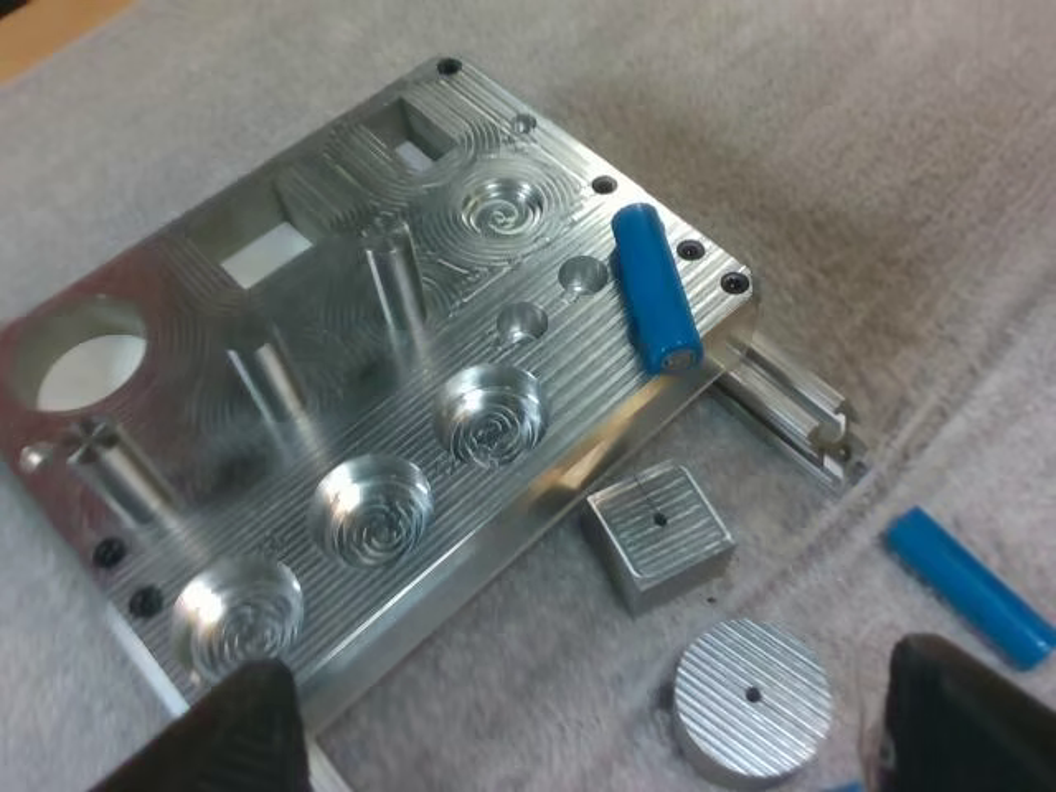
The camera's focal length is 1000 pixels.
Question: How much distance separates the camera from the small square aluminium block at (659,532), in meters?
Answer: 0.351 meters

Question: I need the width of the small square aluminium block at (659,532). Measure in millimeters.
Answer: 43 millimeters

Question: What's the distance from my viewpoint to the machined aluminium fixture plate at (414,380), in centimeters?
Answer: 35.3 centimeters

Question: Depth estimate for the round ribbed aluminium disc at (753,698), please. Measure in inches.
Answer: 12.7 inches

